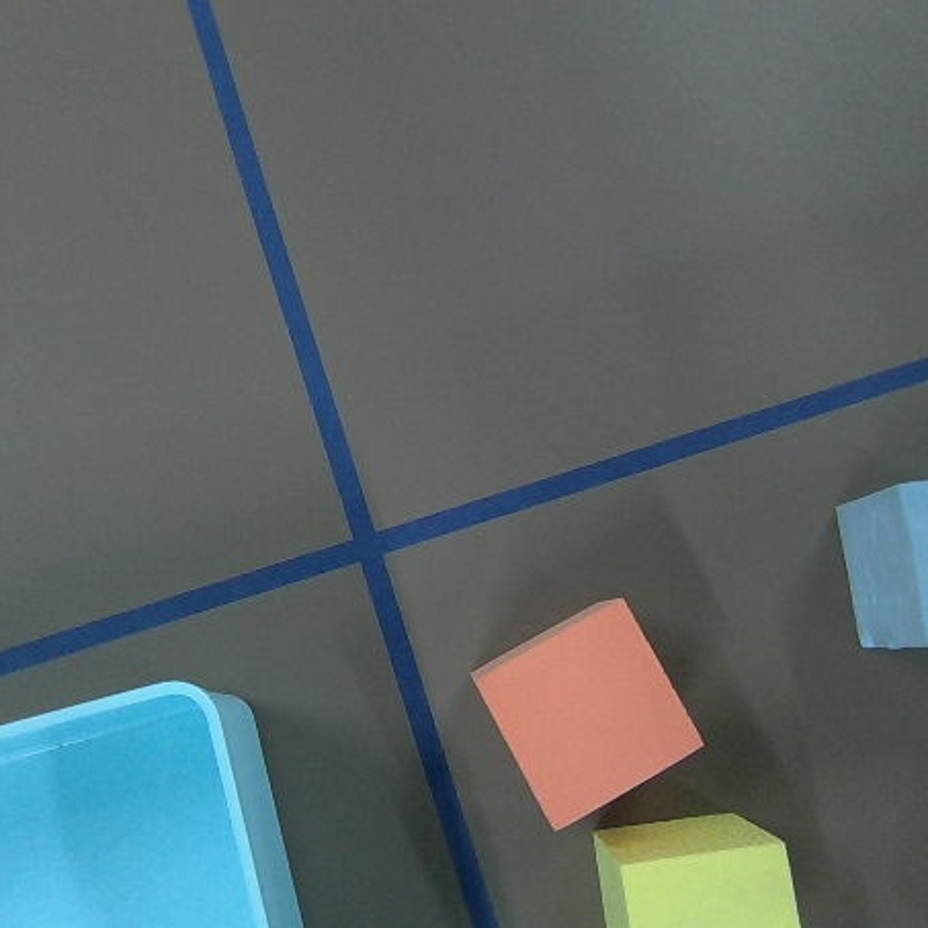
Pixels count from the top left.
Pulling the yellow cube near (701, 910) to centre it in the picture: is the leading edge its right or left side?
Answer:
left
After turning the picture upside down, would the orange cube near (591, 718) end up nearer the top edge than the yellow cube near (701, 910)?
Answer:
no
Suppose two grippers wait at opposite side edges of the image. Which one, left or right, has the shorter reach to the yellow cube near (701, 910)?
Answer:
right
